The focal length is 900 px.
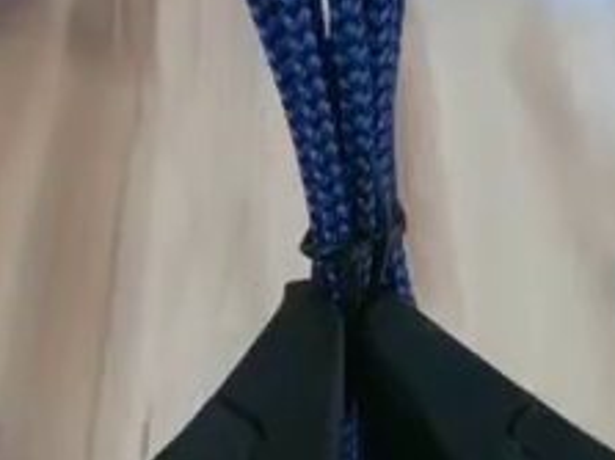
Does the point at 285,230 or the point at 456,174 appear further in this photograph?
the point at 456,174

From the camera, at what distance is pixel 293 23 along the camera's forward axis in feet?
0.289

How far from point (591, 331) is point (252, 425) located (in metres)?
0.341

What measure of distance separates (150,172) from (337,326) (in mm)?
247

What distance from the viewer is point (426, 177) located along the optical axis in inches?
15.51

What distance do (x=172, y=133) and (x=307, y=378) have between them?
275 millimetres

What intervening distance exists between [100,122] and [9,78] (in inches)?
1.46

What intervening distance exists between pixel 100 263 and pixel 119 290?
1.2 cm

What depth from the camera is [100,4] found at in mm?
366

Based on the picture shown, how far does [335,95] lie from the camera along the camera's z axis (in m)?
0.094

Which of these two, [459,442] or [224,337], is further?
[224,337]

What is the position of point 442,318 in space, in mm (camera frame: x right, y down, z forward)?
(52, 34, 355)

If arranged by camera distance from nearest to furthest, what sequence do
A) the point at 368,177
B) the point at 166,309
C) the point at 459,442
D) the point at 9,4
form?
the point at 459,442 < the point at 368,177 < the point at 166,309 < the point at 9,4

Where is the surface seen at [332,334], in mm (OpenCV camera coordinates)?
(2, 10, 90)

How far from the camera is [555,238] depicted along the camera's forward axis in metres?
0.409

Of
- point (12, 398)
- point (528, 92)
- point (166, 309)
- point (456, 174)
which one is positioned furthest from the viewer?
point (528, 92)

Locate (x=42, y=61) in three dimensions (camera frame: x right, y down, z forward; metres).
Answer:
(-0.102, -0.065, 0.336)

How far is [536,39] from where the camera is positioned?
0.494m

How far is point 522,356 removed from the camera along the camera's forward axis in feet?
1.188

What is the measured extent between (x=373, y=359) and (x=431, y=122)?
1.113 ft

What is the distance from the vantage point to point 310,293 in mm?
102

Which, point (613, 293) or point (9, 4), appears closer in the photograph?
point (9, 4)

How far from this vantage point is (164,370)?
291 mm
